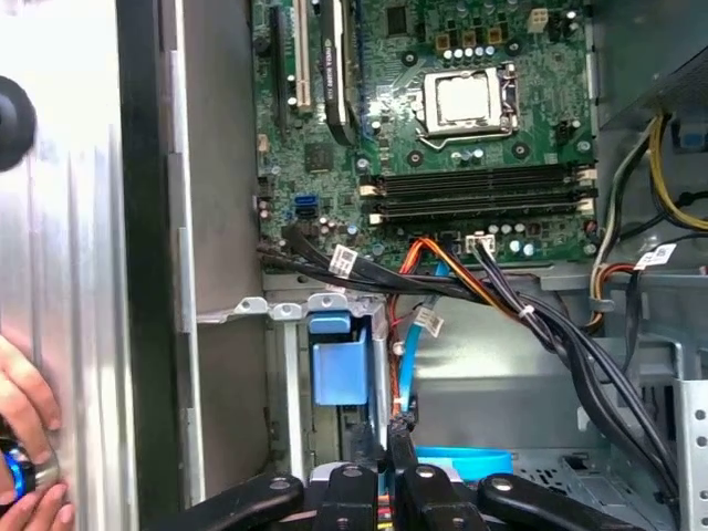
**how far away is the surface at 520,167 from the camera in this shot
Measure in centimeters. Answer in JSON.**
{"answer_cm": 30.7}

**The surface at 626,187 or the surface at 174,304: which one is farther away from the camera? Answer in JSON.**
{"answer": "surface at 626,187"}

**Is it more than 21 centimeters from the camera to the surface at 222,508? Answer in JSON.**
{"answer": false}

**Tell me: the surface at 628,85 or the surface at 137,105, which is nearer the camera? Answer in JSON.**
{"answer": "surface at 137,105"}

**How far is the surface at 407,513 from me, looking through this camera? Measure in centimeters. Answer in JSON.**
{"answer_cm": 10.2}

